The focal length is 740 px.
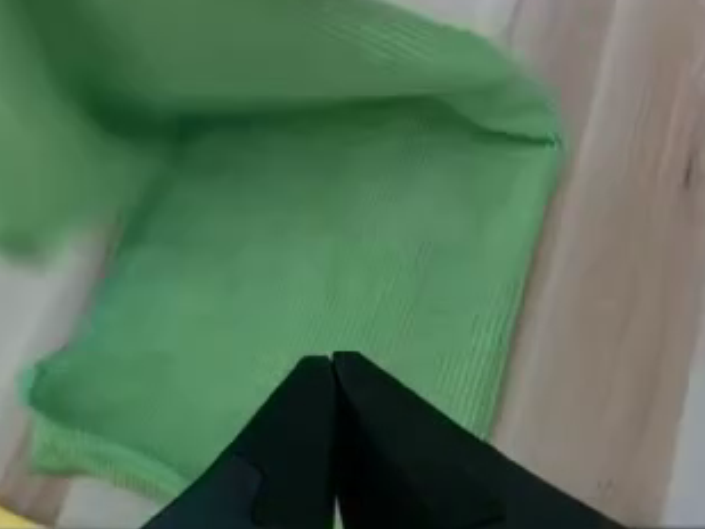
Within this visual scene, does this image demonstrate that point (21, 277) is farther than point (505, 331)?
Yes

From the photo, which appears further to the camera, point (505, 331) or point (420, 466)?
point (505, 331)

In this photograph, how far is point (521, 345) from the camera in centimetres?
23.8

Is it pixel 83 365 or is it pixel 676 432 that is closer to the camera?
pixel 676 432

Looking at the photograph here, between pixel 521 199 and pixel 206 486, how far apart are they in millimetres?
207

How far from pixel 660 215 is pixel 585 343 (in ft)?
0.162

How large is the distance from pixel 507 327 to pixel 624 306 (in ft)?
0.115

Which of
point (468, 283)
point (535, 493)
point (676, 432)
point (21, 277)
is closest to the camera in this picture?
point (535, 493)

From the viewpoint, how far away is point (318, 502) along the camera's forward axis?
0.063 m

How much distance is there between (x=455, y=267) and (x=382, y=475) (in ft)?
0.579

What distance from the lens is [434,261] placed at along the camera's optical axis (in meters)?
0.253

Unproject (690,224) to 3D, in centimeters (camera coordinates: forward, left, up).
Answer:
(24.4, -10.4, 1.3)

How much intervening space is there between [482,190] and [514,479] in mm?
197

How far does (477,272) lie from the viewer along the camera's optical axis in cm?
24.8

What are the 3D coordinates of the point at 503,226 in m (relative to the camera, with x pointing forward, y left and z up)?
(0.253, -0.049, 0.013)

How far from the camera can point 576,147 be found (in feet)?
0.862

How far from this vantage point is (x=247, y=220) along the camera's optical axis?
0.270 m

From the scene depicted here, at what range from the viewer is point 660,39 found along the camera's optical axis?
0.275 metres

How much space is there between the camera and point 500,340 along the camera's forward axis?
9.36 inches

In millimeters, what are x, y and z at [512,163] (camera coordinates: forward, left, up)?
(262, -54, 35)

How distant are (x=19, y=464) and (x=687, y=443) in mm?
214

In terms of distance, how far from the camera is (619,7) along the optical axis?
0.283 metres

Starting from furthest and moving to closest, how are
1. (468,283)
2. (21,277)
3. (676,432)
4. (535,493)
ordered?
(21,277) → (468,283) → (676,432) → (535,493)
